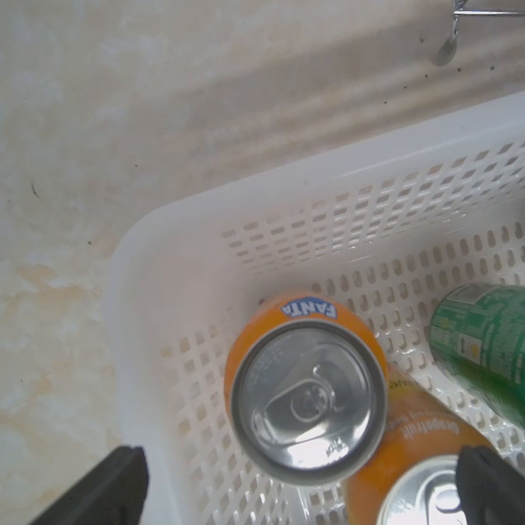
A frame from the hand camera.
<question>When the basket at 406,215 is dragged toward the photo's centre, which side of it leads, left or right?</question>
<answer>left</answer>
<question>Would pulling the basket at 406,215 to the right bring it closer to the centre of the photo?</question>
<answer>no</answer>
